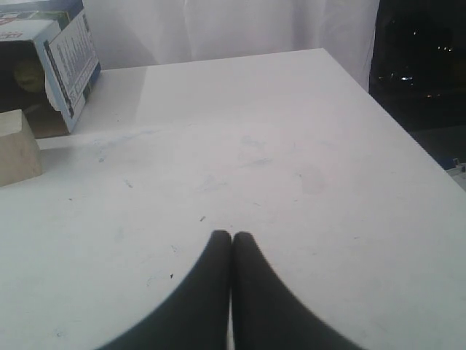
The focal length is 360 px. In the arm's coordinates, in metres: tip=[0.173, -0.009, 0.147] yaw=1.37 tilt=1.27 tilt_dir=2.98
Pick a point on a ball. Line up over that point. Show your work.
Ball: at (29, 73)
Where the gripper would land: below the image
Offset right in the image ≈ -0.259 m
Offset up in the image ≈ 0.352 m
Image right, in the arm's axes = (cos(yaw), sin(yaw)) = (cos(1.37), sin(1.37)) = (0.199, 0.980)
Image up, in the arm's axes = (-sin(yaw), cos(yaw)) = (-0.980, 0.199)
Move = offset right * image right + offset up * image up = -0.259 * (0.199, 0.980) + 0.352 * (-0.980, 0.199) = (-0.397, -0.184) m
New position = tip + move = (0.173, -0.009) + (-0.397, -0.184) = (-0.224, -0.193) m
Distance to move = sqrt((-0.397)^2 + (-0.184)^2) = 0.438 m
Lined up to begin with (within 0.02 m)? 0.438 >= 0.02, so no
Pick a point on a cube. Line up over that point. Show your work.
Cube: at (16, 148)
Where the gripper would land: below the image
Offset right in the image ≈ -0.263 m
Offset up in the image ≈ 0.268 m
Image right, in the arm's axes = (cos(yaw), sin(yaw)) = (cos(1.37), sin(1.37)) = (0.199, 0.980)
Image up, in the arm's axes = (-sin(yaw), cos(yaw)) = (-0.980, 0.199)
Move = offset right * image right + offset up * image up = -0.263 * (0.199, 0.980) + 0.268 * (-0.980, 0.199) = (-0.315, -0.204) m
New position = tip + move = (0.173, -0.009) + (-0.315, -0.204) = (-0.142, -0.213) m
Distance to move = sqrt((-0.315)^2 + (-0.204)^2) = 0.375 m
Lined up to begin with (within 0.02 m)? 0.375 >= 0.02, so no
